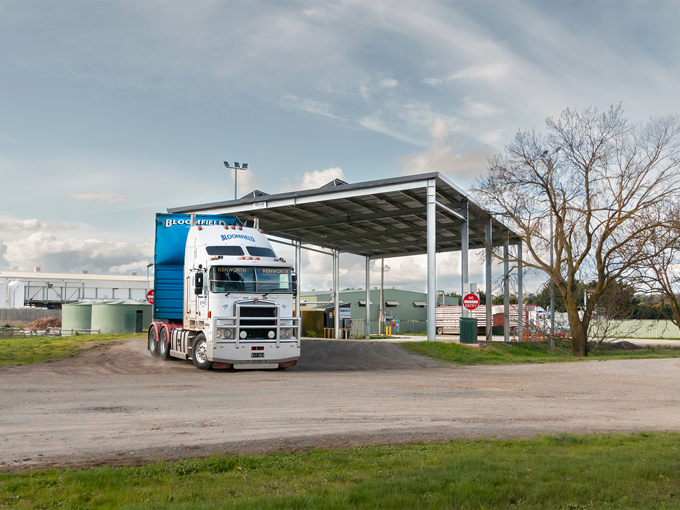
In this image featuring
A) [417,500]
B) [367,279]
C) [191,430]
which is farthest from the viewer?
[367,279]

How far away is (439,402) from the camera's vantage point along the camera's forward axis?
11938 mm

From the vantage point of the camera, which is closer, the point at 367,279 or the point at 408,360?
the point at 408,360

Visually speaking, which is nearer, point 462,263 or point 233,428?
point 233,428

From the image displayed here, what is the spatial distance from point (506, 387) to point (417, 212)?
19.0 meters

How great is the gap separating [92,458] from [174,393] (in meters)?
5.94

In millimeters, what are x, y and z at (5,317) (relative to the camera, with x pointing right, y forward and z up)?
(-35049, 59656, -6510)

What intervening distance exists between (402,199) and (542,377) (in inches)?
604

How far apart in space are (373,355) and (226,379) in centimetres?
1097

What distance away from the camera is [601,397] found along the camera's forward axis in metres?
13.5

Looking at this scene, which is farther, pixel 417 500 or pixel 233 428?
pixel 233 428

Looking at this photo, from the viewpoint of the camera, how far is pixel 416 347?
88.6ft

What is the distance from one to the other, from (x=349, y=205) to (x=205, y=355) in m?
16.5

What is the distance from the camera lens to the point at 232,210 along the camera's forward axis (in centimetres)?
3328

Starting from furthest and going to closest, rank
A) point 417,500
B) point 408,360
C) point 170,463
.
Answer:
point 408,360, point 170,463, point 417,500

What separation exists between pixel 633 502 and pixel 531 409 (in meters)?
6.09

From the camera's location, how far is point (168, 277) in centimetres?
2078

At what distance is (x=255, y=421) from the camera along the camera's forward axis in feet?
30.7

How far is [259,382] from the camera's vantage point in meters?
14.9

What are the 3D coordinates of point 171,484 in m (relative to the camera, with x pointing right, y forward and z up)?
(-1.68, 5.68, -2.29)

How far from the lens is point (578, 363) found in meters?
23.6

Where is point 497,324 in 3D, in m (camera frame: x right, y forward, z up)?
(15.65, 56.38, -6.88)

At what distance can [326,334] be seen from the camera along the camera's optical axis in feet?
147
